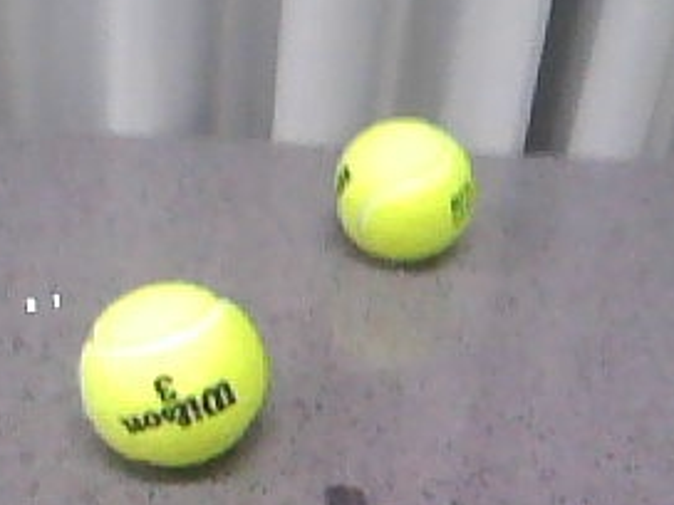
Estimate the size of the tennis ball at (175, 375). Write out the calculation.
Actual size ≈ 6.7 cm
Opposite edges: (80, 375), (268, 375)
Apparent size = 268 − 80 = 188 px
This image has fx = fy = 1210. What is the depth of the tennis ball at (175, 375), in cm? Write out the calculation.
Distance = focal length × actual size ÷ apparent size = 1210 × 6.7 ÷ 188 = 43.1 cm
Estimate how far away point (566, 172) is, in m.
0.68
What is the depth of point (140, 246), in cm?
58.1
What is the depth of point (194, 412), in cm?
41.9
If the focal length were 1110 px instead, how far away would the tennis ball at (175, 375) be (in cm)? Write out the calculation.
Distance = focal length × actual size ÷ apparent size = 1110 × 6.7 ÷ 188 = 39.6 cm
